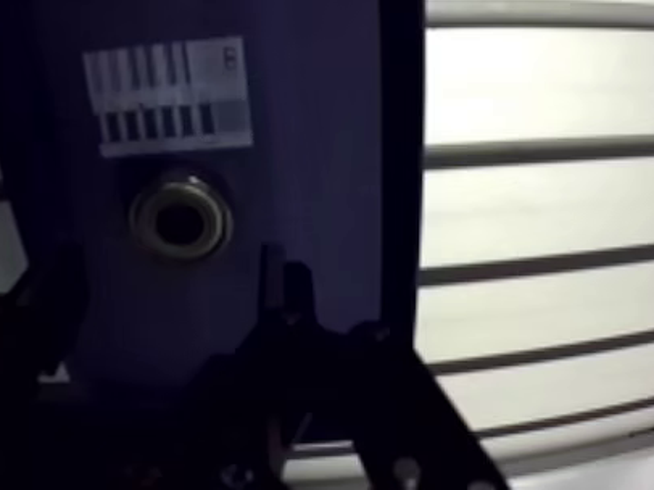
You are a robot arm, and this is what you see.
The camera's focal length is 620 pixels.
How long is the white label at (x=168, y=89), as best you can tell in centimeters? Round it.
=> 5 cm
